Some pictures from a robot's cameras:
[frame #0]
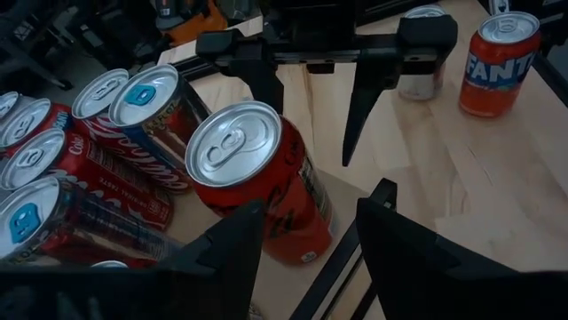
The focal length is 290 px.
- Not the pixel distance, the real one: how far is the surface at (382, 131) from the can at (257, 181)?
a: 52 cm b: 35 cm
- b
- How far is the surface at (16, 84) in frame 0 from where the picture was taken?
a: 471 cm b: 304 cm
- b
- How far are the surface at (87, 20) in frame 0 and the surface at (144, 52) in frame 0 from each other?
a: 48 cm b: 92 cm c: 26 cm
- a
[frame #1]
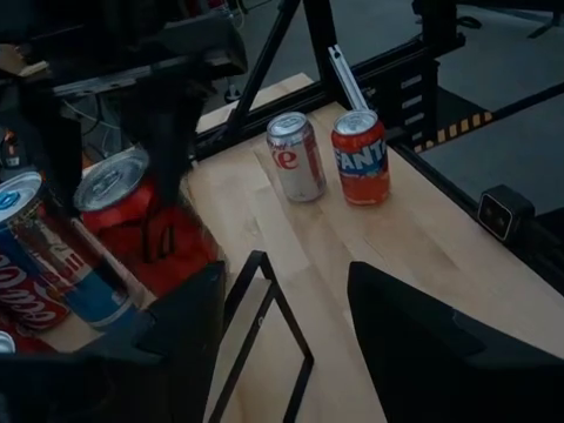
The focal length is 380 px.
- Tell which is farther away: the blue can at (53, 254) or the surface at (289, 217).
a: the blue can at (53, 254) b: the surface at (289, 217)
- b
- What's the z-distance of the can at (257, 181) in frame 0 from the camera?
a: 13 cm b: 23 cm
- a
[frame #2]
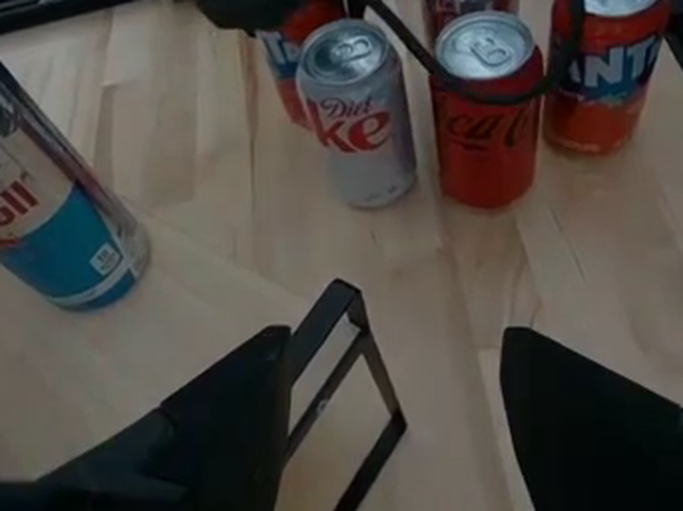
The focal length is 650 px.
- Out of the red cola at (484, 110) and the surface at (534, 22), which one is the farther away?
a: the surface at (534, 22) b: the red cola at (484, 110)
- a
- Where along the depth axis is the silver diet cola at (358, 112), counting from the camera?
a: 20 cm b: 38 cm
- b
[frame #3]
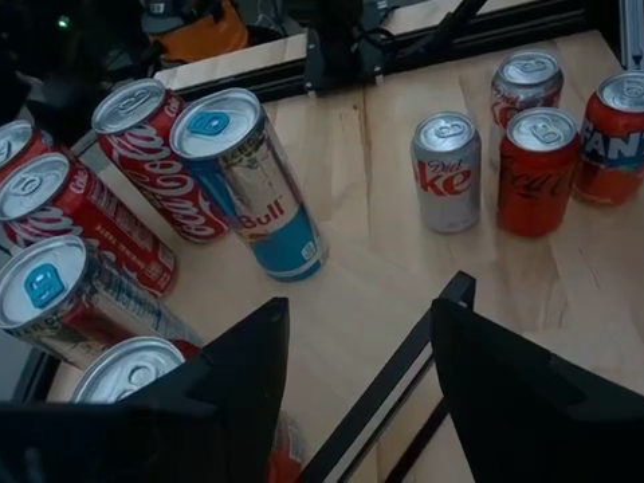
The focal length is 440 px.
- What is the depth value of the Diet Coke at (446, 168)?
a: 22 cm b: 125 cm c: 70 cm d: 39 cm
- d
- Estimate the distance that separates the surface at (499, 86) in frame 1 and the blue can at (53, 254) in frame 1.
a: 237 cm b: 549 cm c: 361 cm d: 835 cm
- a
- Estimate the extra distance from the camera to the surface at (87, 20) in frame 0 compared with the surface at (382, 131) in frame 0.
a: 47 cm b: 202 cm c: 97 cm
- b
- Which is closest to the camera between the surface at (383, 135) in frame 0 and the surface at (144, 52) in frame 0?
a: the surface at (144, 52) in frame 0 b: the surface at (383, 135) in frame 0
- b
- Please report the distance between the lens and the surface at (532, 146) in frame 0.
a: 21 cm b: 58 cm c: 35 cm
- c
